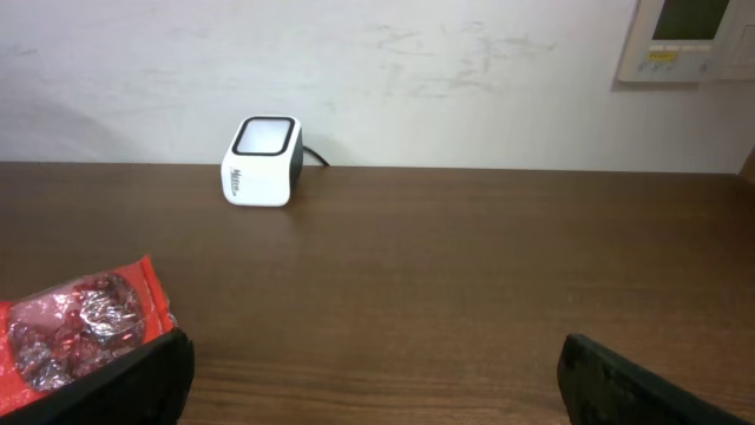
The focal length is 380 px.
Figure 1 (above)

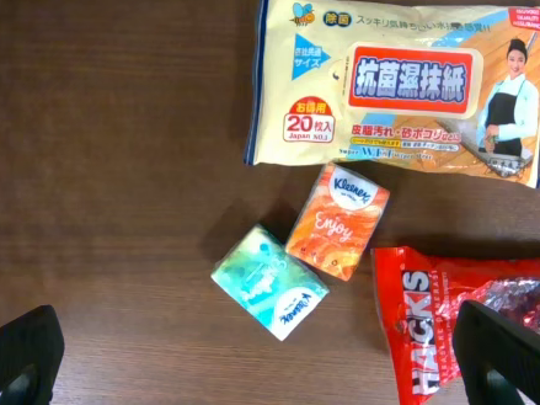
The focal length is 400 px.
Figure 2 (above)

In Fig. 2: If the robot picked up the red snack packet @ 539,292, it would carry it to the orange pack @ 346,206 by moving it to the left in the frame.
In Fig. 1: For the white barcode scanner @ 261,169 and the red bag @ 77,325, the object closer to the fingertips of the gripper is the red bag.
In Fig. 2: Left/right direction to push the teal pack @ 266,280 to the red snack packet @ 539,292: right.
